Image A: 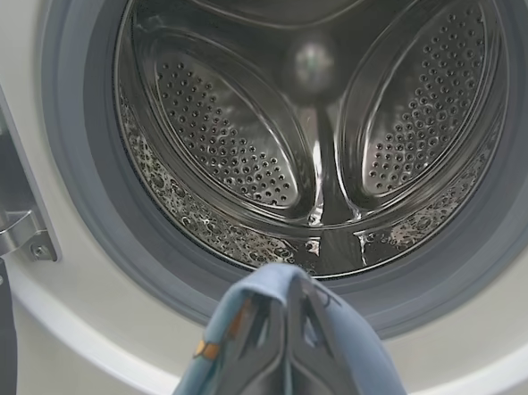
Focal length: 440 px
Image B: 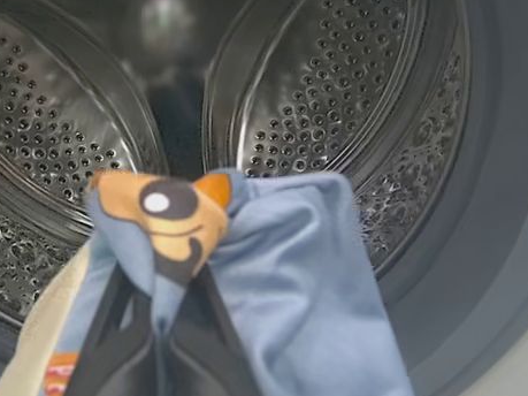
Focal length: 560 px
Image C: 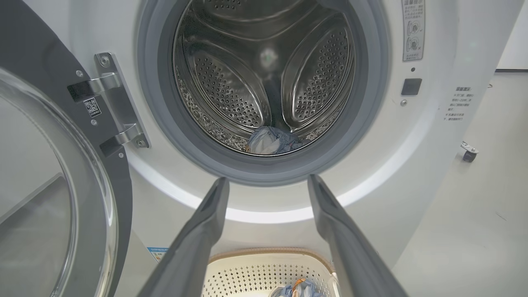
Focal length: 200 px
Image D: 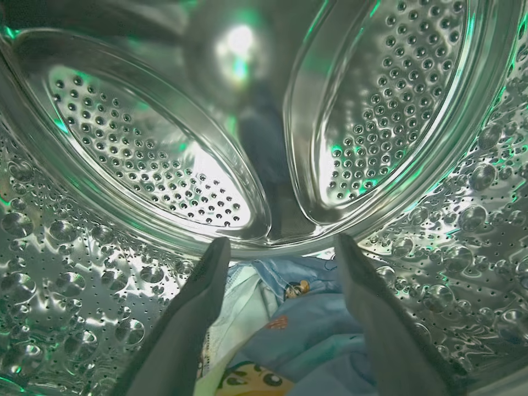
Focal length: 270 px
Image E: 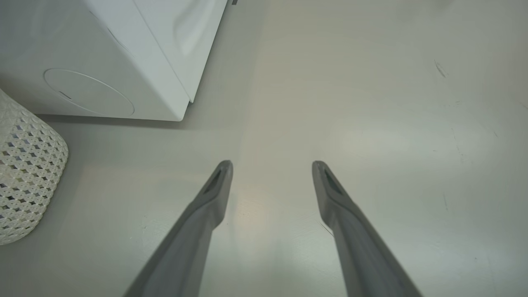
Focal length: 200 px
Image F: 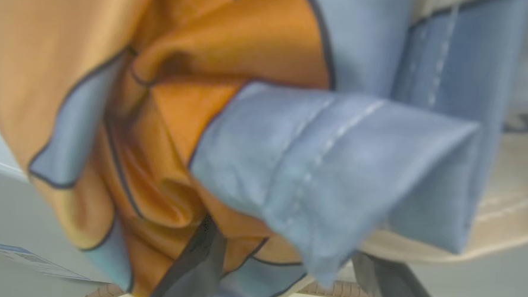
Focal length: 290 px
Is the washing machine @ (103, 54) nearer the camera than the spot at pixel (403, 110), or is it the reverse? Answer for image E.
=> The washing machine @ (103, 54), it seems.
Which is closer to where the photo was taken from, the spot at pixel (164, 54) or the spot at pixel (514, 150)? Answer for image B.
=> The spot at pixel (514, 150) is closer.
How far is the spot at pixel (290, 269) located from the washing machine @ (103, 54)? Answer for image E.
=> roughly 32.9 centimeters
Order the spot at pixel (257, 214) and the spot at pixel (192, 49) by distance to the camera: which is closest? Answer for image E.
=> The spot at pixel (257, 214) is in front.
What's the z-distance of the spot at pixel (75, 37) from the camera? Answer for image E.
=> I'd estimate 19.5 centimeters.
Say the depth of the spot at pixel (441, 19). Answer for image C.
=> Estimated at 21.7 centimeters.
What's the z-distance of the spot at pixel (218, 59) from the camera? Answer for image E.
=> I'd say 43.6 centimeters.
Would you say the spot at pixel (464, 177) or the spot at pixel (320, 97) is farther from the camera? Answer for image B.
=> That would be the spot at pixel (320, 97).
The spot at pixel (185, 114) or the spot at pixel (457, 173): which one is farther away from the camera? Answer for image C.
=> The spot at pixel (457, 173) is farther.
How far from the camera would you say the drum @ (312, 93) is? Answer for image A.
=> Maybe 57.1 centimeters.
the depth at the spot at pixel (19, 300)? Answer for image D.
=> Its depth is about 20.2 centimeters.
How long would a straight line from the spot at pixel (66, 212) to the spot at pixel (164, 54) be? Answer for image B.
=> ~18.2 centimeters
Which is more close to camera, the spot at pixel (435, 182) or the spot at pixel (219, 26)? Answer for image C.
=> The spot at pixel (435, 182) sits closer.
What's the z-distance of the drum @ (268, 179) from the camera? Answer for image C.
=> Maybe 35.3 centimeters.
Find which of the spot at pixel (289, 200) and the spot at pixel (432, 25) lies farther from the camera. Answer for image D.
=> Probably the spot at pixel (289, 200).
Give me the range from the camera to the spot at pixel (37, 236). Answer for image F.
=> 22.1 centimeters.
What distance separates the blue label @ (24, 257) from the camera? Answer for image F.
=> Looks like 27.6 centimeters.
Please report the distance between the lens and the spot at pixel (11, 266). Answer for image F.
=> About 37.1 centimeters from the camera.
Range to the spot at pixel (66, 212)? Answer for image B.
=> Roughly 53.4 centimeters from the viewpoint.
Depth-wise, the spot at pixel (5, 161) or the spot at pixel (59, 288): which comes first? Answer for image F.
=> The spot at pixel (5, 161), I think.
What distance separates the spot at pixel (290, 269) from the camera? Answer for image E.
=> Roughly 25.6 centimeters from the viewpoint.
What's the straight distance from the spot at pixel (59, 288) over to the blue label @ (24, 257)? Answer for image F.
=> roughly 11.1 centimeters
